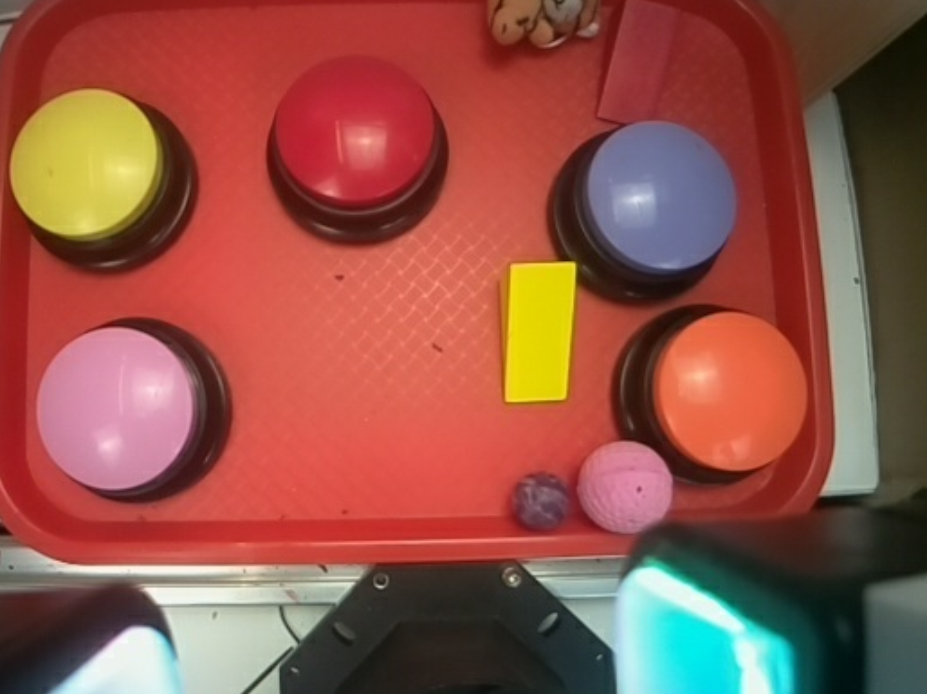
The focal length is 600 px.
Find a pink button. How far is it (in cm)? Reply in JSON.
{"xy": [119, 406], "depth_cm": 24.5}
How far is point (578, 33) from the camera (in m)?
0.293
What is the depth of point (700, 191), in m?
0.258
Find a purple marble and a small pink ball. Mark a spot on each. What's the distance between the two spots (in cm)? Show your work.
Purple marble: pixel (541, 500), depth ~ 26.1 cm
Small pink ball: pixel (624, 489), depth ~ 24.8 cm
Gap in the image plane ~ 3.3 cm
Depth gap = 26.1 - 24.8 = 1.3 cm
Distance = sqrt(gap in the image plane**2 + depth gap**2) = sqrt(3.3**2 + 1.3**2) = 3.5 cm
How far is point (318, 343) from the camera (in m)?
0.285
